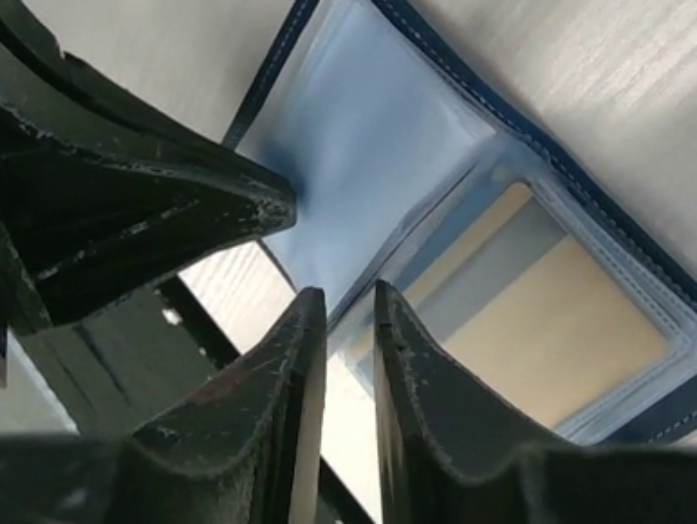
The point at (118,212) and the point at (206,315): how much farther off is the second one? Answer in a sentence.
Along the optical axis, the point at (206,315) lies beyond the point at (118,212) by 97 millimetres.

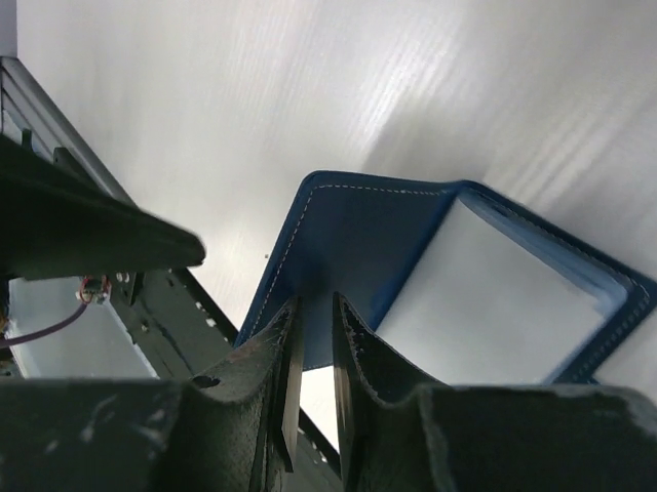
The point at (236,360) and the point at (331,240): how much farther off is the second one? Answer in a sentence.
Along the optical axis, the point at (331,240) lies beyond the point at (236,360) by 47 millimetres.

